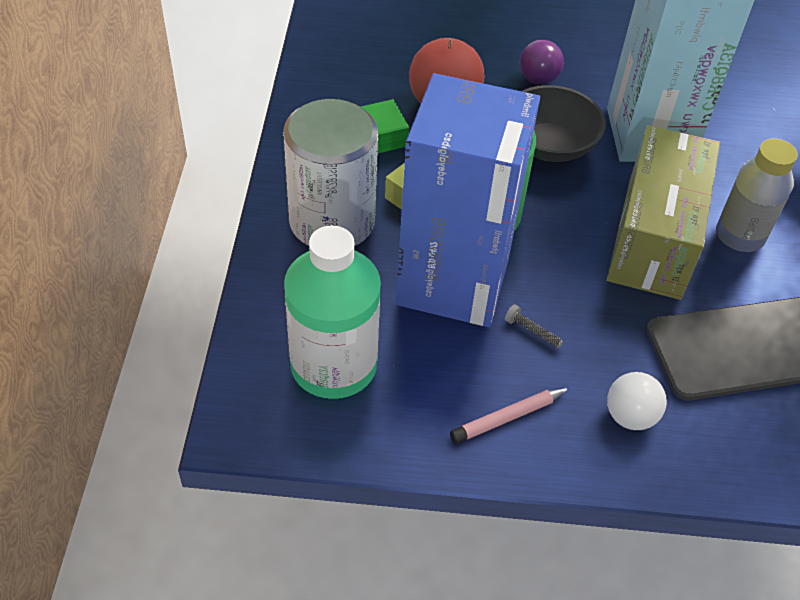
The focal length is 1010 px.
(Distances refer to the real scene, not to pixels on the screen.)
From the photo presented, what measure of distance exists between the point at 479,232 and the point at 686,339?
7.98 inches

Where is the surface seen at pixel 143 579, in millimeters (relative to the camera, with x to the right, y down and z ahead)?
(-329, 359, 1296)

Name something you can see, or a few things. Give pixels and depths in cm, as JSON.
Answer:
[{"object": "box", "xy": [665, 212], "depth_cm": 80.7}, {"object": "bowl", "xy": [565, 123], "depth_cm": 96.0}]

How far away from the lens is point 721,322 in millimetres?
817

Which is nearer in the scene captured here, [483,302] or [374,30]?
[483,302]

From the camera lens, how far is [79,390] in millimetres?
1311

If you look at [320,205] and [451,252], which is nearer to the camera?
[451,252]

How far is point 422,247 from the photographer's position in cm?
76.1

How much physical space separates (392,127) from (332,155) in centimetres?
16.0

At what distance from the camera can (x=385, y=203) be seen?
35.21 inches

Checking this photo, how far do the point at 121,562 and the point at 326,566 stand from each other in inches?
10.45

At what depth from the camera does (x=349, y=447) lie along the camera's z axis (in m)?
0.741

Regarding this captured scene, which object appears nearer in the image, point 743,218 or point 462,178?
point 462,178

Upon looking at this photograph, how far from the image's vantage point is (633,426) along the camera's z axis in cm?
74.0

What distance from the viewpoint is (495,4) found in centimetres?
108.2

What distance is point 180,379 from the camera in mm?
1486

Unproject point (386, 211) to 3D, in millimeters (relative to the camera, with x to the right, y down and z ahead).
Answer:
(-12, -78, 888)

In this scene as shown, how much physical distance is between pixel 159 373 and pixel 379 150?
699mm
